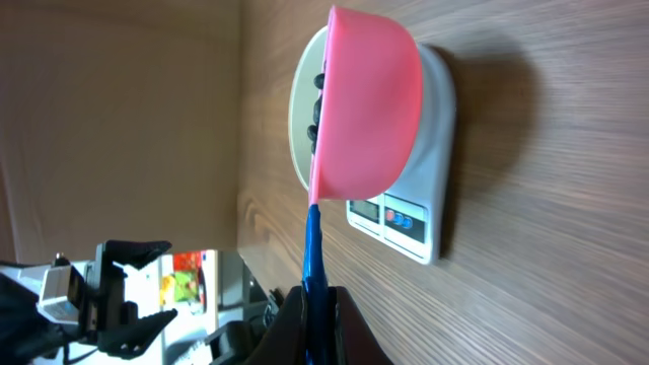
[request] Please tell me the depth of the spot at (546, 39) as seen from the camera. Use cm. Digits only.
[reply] 23.5
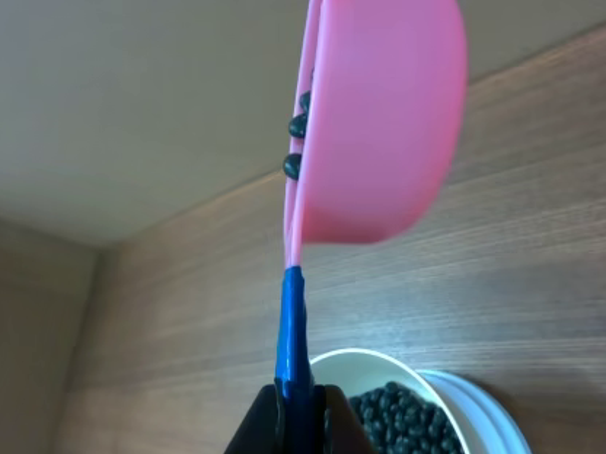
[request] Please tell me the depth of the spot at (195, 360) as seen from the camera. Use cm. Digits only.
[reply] 59.7
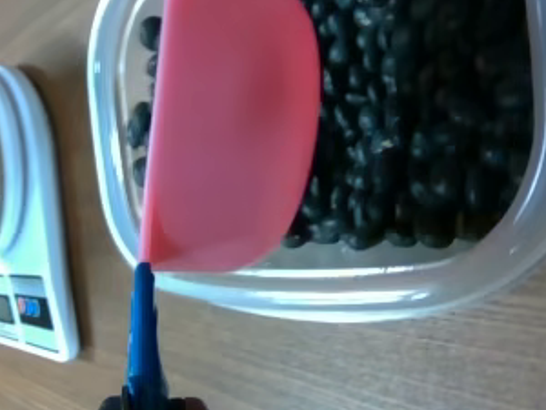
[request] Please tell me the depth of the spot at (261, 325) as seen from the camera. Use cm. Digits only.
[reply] 27.2
